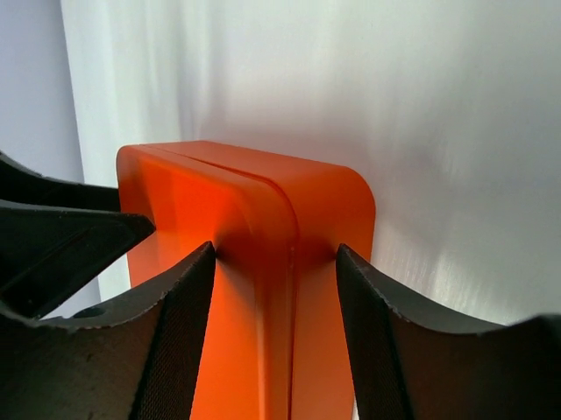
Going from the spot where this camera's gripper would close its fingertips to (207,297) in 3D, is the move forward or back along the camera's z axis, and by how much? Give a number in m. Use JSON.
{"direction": "back", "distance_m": 0.020}

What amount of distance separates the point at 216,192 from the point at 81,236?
0.335 feet

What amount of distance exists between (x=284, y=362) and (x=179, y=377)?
50 millimetres

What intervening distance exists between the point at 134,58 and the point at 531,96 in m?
0.35

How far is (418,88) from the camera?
13.7cm

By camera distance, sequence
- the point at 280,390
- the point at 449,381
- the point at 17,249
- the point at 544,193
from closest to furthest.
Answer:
the point at 449,381 → the point at 544,193 → the point at 280,390 → the point at 17,249

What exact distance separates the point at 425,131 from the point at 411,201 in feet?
0.10

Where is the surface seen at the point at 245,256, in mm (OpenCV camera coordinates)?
(-13, 17, 124)

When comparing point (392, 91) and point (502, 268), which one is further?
point (392, 91)

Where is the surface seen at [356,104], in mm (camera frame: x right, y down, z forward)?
(35, -49, 161)

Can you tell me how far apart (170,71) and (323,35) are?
176 millimetres

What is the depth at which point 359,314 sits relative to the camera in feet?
0.35

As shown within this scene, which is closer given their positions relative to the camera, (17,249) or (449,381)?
(449,381)

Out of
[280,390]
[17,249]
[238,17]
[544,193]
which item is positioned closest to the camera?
[544,193]

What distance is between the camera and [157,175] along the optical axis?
0.18 meters

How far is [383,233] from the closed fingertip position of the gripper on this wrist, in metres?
0.05

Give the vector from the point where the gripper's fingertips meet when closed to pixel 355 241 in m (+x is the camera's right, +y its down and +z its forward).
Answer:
(0.036, -0.003, 0.005)

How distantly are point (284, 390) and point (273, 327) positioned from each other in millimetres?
32

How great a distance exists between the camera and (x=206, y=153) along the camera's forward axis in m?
0.20

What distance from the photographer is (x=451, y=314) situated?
7.6 centimetres

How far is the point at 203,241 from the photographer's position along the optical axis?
15.1 cm

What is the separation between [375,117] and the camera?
15.4 centimetres

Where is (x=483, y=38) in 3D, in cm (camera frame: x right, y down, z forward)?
(7.0, -5.9, 11.7)

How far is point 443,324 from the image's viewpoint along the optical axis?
66 millimetres

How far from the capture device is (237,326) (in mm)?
138

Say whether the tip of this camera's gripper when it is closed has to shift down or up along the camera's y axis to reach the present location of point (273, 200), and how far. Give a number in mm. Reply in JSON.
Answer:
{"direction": "up", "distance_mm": 21}

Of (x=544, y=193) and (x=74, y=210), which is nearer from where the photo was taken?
(x=544, y=193)
